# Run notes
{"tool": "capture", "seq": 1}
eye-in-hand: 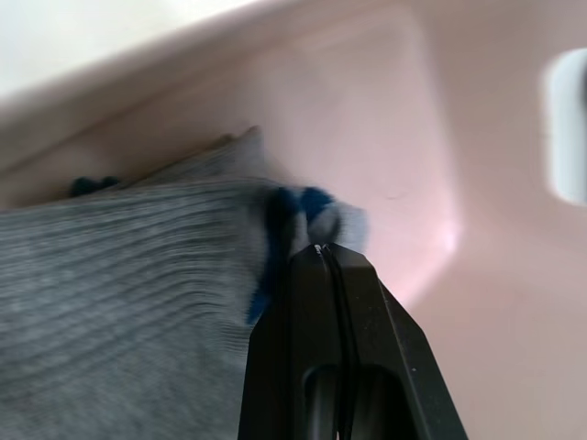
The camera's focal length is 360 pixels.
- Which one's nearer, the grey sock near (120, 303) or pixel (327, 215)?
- The grey sock near (120, 303)
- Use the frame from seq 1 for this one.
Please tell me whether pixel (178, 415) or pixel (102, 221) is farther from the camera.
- Pixel (178, 415)
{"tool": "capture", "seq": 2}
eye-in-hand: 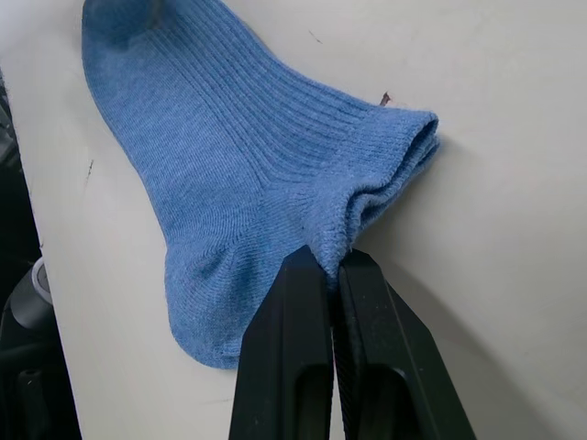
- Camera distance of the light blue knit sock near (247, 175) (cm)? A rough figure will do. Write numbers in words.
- Thirteen centimetres
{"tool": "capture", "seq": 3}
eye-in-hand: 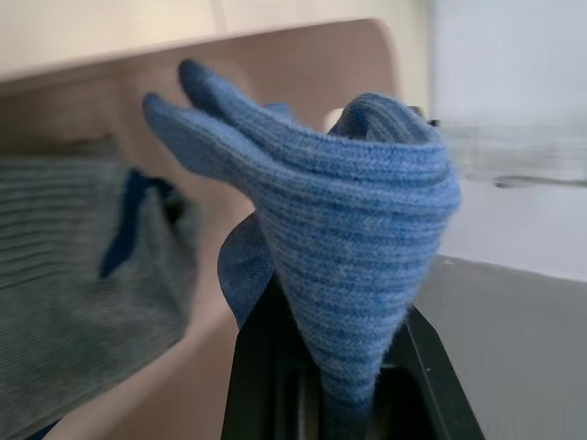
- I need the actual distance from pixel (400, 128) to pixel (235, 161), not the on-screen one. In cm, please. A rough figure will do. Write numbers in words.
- Three centimetres
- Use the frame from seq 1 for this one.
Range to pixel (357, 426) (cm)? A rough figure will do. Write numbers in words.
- Six centimetres
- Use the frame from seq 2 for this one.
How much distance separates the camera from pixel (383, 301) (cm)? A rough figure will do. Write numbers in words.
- Seven centimetres
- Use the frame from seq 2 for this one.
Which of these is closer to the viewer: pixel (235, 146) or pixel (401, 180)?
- Pixel (401, 180)
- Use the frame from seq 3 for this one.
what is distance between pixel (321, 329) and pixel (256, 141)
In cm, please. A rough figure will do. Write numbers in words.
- Three centimetres
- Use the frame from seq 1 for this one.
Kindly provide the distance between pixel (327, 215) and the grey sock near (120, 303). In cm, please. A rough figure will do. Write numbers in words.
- Six centimetres
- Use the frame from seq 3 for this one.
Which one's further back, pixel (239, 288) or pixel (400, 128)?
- Pixel (239, 288)
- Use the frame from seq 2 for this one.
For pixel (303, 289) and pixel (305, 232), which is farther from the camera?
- Pixel (305, 232)
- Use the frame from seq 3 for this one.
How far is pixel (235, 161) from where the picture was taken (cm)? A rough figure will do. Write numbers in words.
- Six centimetres
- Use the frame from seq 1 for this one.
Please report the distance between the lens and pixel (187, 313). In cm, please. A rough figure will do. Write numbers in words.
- Ten centimetres
